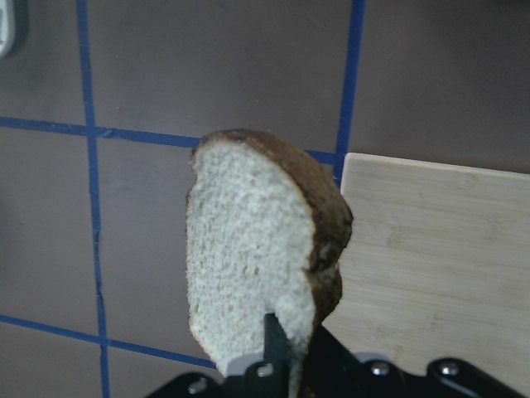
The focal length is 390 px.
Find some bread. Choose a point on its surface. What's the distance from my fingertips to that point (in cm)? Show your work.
Where the fingertips would meet: at (295, 337), depth ≈ 16.0 cm
Bread: at (248, 249), depth ≈ 14.8 cm
Ahead = object depth - fingertip depth = 14.8 - 16.0 = -1.2 cm
Right of the fingertips ≈ -1.9 cm
Down from the fingertips ≈ -3.8 cm
Straight-line distance = √(ahead² + right² + down²) = √((-1.2)² + (-1.9)² + (-3.8)²) = 4.4 cm
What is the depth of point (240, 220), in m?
0.149
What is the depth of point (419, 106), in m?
0.304
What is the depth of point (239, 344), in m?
0.164
